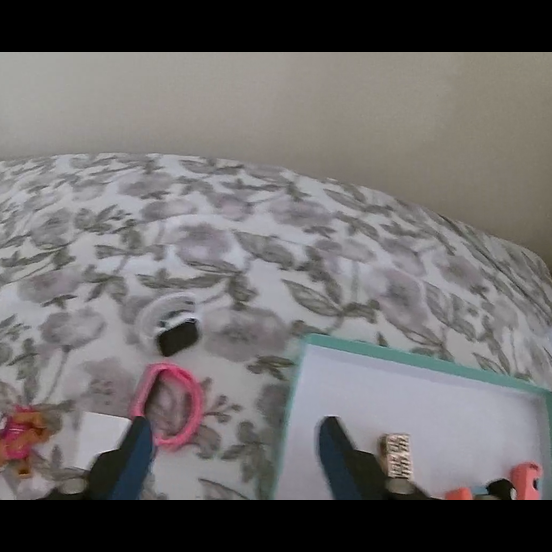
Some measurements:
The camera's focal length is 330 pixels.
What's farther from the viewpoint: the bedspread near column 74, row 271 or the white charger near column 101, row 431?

the bedspread

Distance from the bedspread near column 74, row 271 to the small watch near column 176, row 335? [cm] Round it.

about 14 centimeters

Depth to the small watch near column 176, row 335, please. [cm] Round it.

about 24 centimeters

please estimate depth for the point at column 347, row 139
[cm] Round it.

about 45 centimeters

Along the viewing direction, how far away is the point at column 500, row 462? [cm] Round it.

about 21 centimeters

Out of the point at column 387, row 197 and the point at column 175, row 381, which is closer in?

the point at column 175, row 381

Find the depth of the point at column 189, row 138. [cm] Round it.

about 47 centimeters

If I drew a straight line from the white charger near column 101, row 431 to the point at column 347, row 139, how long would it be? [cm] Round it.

about 46 centimeters

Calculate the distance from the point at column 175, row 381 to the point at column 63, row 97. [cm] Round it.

about 54 centimeters

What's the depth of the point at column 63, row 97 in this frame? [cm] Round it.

about 42 centimeters

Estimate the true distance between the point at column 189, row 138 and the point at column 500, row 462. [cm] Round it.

about 57 centimeters

